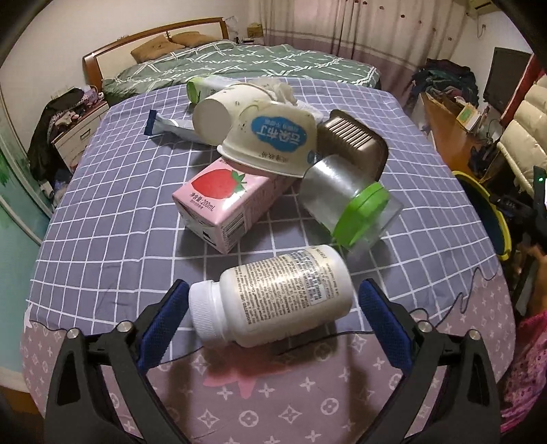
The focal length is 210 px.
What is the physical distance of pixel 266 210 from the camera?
0.578 feet

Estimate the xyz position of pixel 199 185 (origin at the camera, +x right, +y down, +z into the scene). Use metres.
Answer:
(-0.051, -0.028, 0.142)

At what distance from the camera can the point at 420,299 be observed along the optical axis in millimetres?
134

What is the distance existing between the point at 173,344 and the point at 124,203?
6.05 inches

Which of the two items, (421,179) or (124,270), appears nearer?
(124,270)

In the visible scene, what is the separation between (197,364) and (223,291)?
6.2cm

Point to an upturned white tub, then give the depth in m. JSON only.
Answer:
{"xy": [274, 140], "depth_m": 0.147}

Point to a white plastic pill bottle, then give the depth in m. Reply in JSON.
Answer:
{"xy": [274, 295], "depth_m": 0.095}

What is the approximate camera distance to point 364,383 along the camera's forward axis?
0.333 ft

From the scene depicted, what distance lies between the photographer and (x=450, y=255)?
0.157 meters

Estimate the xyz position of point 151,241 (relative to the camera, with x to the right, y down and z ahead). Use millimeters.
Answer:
(-102, 14, 159)

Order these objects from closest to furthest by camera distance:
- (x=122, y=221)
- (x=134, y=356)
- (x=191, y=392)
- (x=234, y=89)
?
(x=134, y=356) → (x=191, y=392) → (x=122, y=221) → (x=234, y=89)

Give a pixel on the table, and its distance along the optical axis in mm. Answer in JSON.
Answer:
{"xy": [103, 212], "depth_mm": 177}

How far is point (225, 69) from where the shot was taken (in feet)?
3.322

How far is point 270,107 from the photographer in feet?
0.471

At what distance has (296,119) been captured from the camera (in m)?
0.146

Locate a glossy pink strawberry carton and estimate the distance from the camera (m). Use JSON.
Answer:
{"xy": [226, 202], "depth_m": 0.134}

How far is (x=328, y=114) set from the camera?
301 mm

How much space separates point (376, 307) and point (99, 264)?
0.214 metres

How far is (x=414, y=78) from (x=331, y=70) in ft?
4.092

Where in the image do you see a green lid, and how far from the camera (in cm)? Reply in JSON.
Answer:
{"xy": [361, 216], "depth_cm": 12.9}

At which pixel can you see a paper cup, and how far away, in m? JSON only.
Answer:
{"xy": [222, 109], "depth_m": 0.178}
